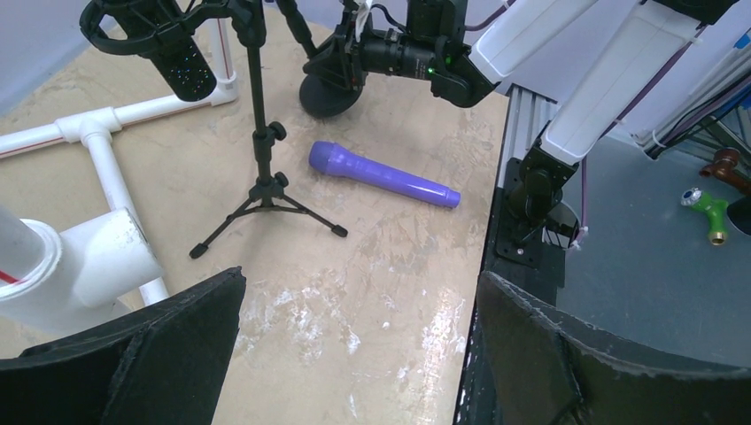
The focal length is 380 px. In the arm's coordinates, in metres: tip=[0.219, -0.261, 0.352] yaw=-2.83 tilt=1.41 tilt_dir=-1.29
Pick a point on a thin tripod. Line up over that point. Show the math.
Thin tripod: at (269, 185)
Going straight down, the gripper lands at: (324, 395)
Offset right in the picture ≈ -0.088 m
Offset up in the picture ≈ 0.227 m
Picture right, in the arm's axes = (cos(yaw), sin(yaw)) = (cos(-2.83), sin(-2.83)) = (-0.952, -0.307)
Picture up, in the arm's axes = (-sin(yaw), cos(yaw)) = (0.307, -0.952)
Move = offset right × picture right + offset up × picture up = -0.088 × (-0.952, -0.307) + 0.227 × (0.307, -0.952) = (0.153, -0.189) m
New position = tip + move = (0.219, -0.261) + (0.153, -0.189) = (0.372, -0.450) m
Distance to move = √(0.153² + (-0.189)²) = 0.243 m
Lined up to begin with (within 0.02 m)? 0.243 ≥ 0.02, so no
